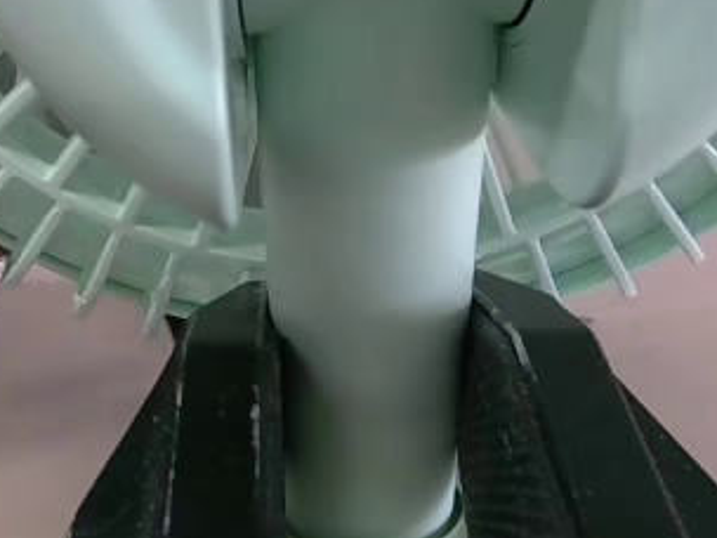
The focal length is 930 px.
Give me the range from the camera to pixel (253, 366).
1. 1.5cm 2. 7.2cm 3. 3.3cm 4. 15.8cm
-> 2
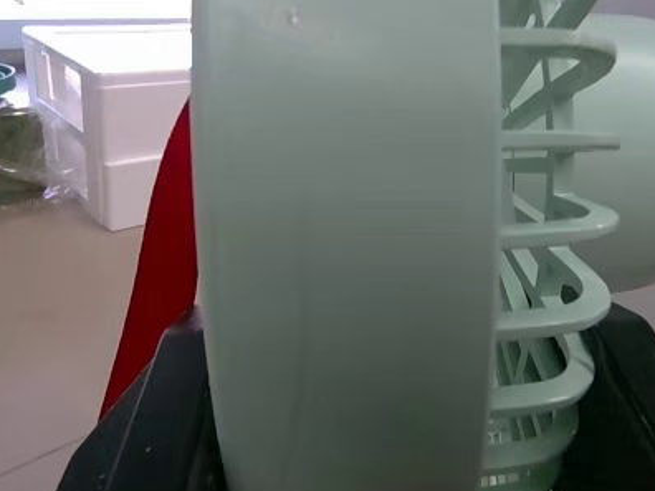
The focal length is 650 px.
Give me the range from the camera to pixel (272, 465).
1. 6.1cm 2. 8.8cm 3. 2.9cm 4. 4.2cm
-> 1
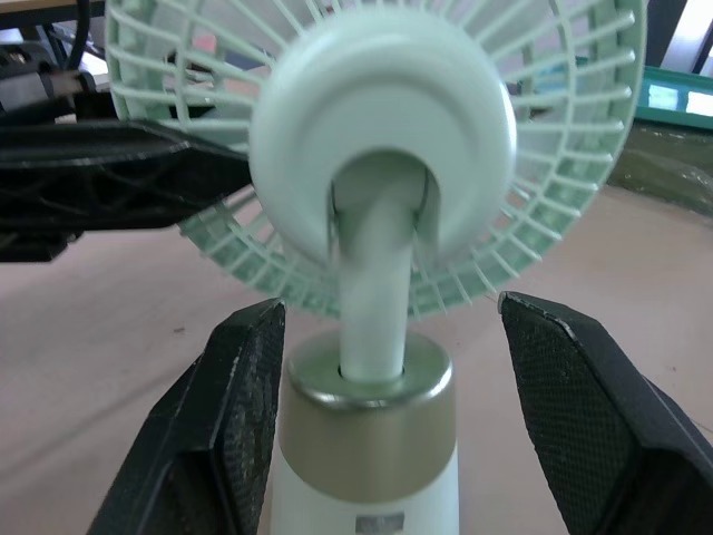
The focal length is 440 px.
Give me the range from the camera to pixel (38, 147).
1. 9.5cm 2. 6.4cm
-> 1
